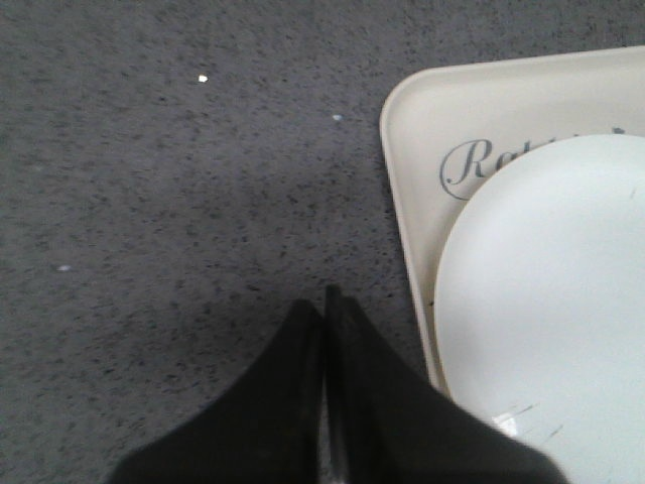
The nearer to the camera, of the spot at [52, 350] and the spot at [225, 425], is the spot at [225, 425].
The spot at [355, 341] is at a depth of 9.7 centimeters.
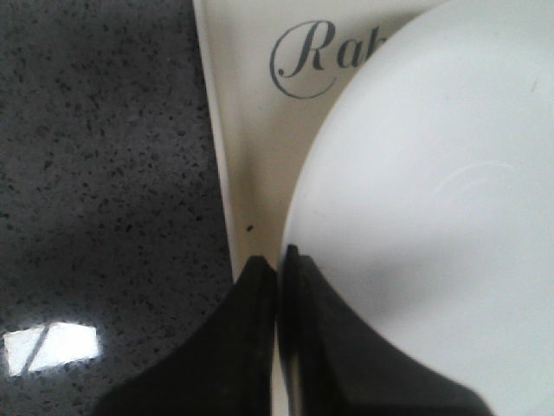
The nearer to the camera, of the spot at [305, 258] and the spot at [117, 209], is the spot at [305, 258].
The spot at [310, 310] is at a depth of 9.0 centimeters.
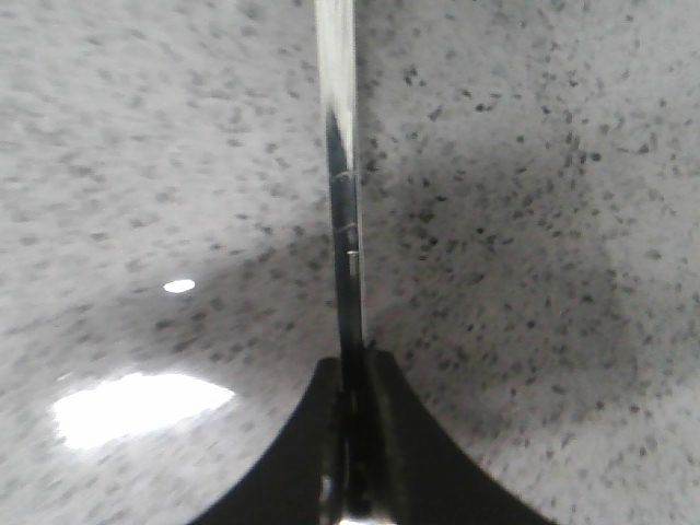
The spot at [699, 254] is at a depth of 13.1 centimeters.
